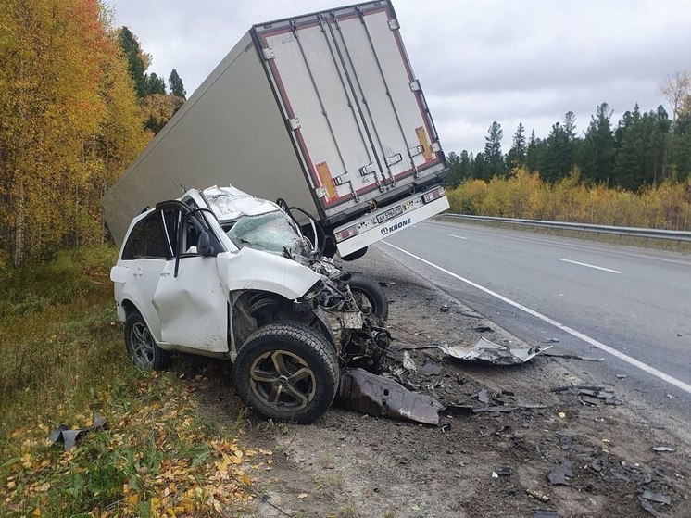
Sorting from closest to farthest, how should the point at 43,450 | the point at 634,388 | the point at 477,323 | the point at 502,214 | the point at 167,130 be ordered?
the point at 43,450
the point at 634,388
the point at 477,323
the point at 167,130
the point at 502,214

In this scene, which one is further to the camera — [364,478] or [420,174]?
[420,174]

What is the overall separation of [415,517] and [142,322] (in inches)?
145

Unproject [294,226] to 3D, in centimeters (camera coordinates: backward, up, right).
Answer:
(-565, 34, -55)

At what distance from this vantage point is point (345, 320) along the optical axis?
4492mm

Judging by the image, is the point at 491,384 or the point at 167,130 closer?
the point at 491,384

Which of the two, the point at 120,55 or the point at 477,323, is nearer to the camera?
the point at 477,323

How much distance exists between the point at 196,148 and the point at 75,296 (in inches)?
300

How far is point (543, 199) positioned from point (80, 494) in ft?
132

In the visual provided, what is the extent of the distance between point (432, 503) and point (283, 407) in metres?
1.46

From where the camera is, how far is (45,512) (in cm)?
302

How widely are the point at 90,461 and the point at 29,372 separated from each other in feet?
12.3

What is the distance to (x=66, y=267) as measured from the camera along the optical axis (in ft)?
54.3

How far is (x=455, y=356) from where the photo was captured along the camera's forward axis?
18.3ft

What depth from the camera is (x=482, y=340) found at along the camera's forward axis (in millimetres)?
6062

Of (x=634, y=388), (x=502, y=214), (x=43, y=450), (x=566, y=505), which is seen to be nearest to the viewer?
(x=566, y=505)

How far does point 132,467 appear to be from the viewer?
128 inches

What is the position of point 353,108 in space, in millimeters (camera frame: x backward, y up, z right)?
(-7758, 2188, 115)

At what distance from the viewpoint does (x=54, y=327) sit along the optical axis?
1000 centimetres

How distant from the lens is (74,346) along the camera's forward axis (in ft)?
24.2

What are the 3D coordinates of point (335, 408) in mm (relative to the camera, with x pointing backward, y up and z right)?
(-4461, -1250, -82)

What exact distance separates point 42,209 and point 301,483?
524 inches

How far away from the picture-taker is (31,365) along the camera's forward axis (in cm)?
675
